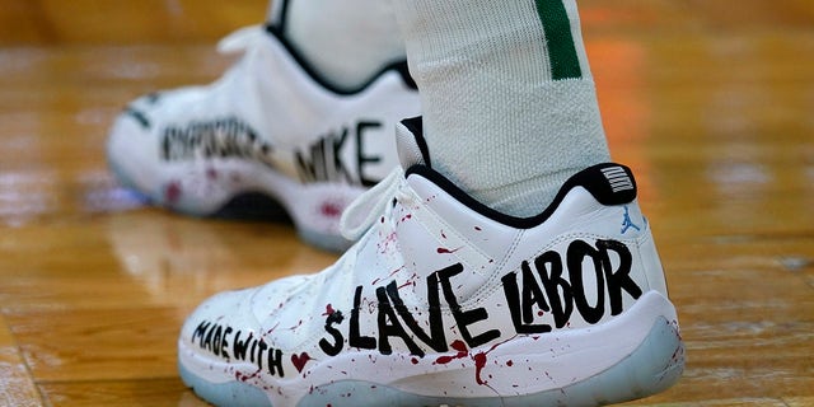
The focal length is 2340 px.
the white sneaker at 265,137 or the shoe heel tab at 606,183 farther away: the white sneaker
